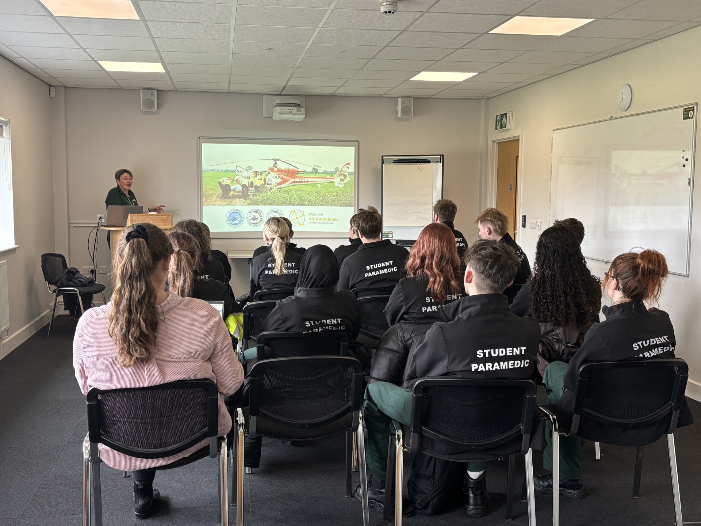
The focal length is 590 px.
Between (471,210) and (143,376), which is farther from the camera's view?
(471,210)

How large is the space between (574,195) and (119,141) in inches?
213

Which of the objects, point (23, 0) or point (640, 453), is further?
point (23, 0)

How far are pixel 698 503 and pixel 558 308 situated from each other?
112 cm

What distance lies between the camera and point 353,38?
4789 millimetres

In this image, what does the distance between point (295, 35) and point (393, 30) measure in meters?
0.77

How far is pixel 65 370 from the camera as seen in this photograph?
488 cm

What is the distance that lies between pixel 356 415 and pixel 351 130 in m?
6.04

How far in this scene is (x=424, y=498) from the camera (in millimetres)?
2648

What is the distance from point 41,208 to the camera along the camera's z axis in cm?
670

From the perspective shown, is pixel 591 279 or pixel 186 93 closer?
pixel 591 279

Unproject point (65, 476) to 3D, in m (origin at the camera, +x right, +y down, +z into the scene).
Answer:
(-1.44, 1.08, 2.99)

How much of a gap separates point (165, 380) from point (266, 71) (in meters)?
4.76

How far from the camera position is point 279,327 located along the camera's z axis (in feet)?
9.30

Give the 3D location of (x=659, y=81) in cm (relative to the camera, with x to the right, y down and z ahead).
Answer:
(248, -146, 473)

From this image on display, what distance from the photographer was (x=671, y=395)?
2.33 meters

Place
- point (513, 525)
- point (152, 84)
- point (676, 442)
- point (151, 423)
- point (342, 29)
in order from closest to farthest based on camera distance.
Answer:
1. point (151, 423)
2. point (513, 525)
3. point (676, 442)
4. point (342, 29)
5. point (152, 84)

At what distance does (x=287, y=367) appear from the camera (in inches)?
88.6

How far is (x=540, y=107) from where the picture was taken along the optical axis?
6613 millimetres

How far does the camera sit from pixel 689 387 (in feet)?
14.6

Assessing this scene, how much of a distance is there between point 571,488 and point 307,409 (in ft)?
4.57

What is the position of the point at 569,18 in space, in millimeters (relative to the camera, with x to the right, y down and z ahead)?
(1551, -1732, 4176)

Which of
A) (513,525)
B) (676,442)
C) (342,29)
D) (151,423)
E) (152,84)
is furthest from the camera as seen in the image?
(152,84)
